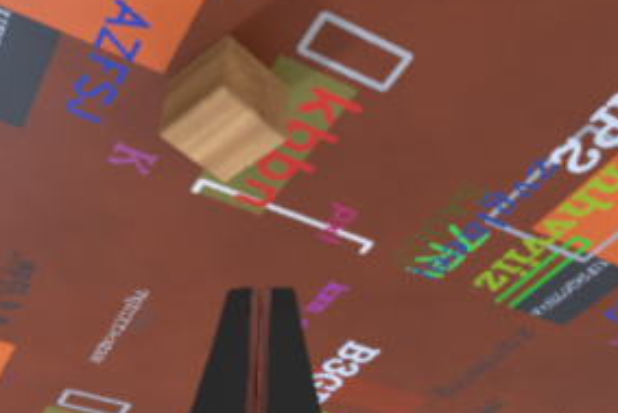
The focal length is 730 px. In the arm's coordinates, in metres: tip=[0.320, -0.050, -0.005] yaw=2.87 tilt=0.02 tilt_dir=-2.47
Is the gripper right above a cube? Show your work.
Cube: at (226, 110)
Where the gripper would land: (266, 103)
Gap right in the picture ≈ -0.007 m
Gap up in the picture ≈ 0.016 m
Picture right, in the arm's axes = (cos(yaw), sin(yaw)) = (cos(2.87), sin(2.87)) = (-0.963, 0.268)
Picture up, in the arm's axes = (-sin(yaw), cos(yaw)) = (-0.268, -0.963)
Move = gap right * picture right + gap up * picture up = -0.007 * (-0.963, 0.268) + 0.016 * (-0.268, -0.963) = (0.002, -0.017) m
Target = tip + move = (0.320, -0.050) + (0.002, -0.017) = (0.322, -0.067) m
Length of the move = sqrt(0.002^2 + (-0.017)^2) = 0.017 m
Lined up (within 0.02 m)? 0.017 < 0.02, so yes
